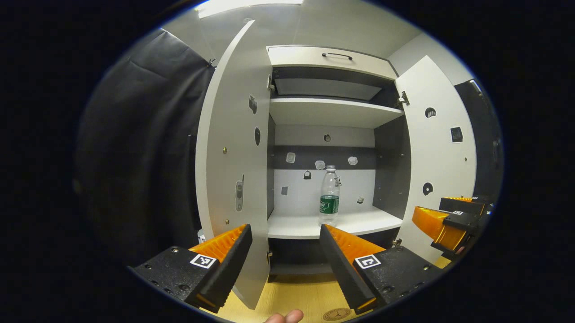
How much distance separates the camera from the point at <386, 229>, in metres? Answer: 0.336 metres
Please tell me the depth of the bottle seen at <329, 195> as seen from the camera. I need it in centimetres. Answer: 39.7 centimetres
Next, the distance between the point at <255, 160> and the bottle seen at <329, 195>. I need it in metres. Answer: 0.255 metres
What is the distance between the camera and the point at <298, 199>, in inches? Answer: 24.2 inches
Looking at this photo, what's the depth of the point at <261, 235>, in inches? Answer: 11.3 inches
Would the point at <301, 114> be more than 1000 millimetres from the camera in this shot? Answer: no
